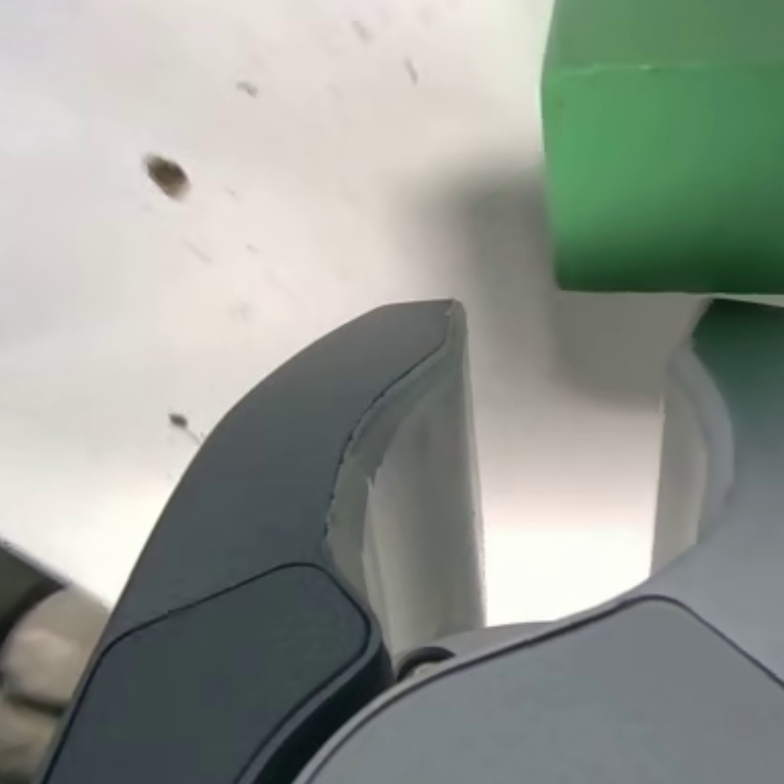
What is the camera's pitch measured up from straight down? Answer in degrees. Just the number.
53

